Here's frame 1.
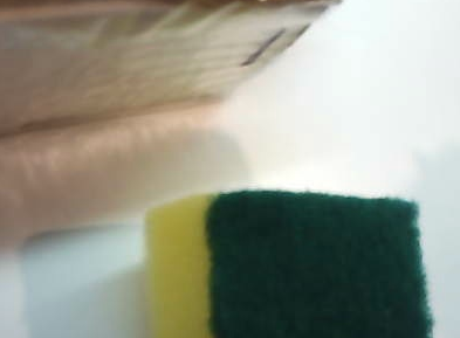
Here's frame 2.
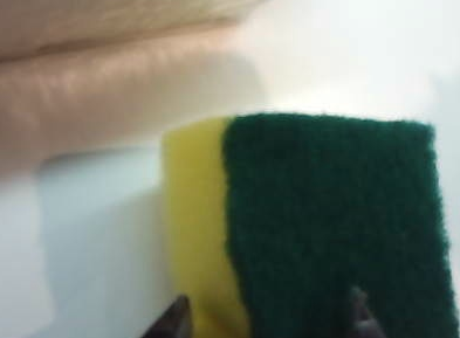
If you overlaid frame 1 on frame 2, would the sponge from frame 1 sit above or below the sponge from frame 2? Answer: Below.
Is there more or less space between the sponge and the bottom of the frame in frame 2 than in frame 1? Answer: More.
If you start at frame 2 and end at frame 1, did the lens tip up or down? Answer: Up.
